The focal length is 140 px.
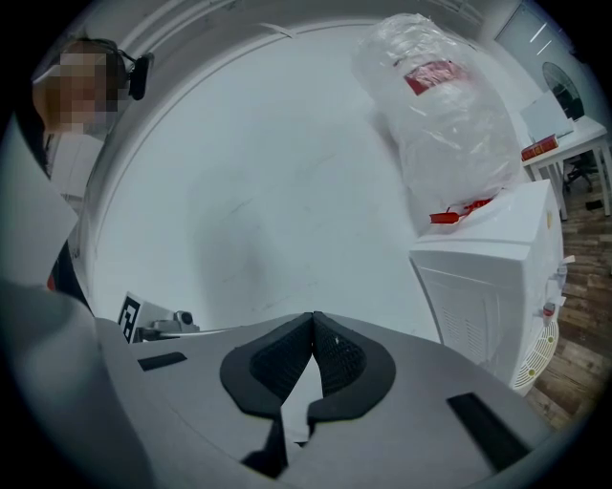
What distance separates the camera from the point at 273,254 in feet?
1.22

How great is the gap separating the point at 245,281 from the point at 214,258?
0.403 feet

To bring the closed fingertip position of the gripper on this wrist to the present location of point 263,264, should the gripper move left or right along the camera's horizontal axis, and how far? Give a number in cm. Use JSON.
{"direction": "left", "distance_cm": 12.2}

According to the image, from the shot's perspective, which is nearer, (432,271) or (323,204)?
(432,271)

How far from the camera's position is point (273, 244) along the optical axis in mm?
371

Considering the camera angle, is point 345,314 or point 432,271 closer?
point 432,271

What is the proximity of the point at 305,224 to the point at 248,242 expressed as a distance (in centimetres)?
16.5

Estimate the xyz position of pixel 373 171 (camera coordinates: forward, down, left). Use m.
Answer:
(0.345, -0.193, -0.164)

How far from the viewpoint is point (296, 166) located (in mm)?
363

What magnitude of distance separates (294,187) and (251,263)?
233 millimetres

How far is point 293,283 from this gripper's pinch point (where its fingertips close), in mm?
269

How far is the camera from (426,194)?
0.835 feet

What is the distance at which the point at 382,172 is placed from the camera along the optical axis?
0.34 m

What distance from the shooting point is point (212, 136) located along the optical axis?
38.8 cm

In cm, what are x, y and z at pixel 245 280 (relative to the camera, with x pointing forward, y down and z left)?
(38.0, 10.3, 18.7)

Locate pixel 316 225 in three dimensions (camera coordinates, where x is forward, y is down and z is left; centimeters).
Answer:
(36.1, -4.5, -1.3)

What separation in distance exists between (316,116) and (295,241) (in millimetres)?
387

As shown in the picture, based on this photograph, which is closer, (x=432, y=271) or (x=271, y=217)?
(x=432, y=271)

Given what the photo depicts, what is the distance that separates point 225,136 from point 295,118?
0.805ft

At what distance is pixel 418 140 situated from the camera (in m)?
0.20

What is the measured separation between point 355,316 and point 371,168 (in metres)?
0.40

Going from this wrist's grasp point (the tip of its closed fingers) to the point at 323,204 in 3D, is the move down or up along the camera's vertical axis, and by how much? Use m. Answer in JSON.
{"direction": "up", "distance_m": 0.152}

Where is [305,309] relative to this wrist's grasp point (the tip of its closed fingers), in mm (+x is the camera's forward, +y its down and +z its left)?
(259, 123, 9)

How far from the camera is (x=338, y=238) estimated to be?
357 mm

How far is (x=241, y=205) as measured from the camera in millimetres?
378
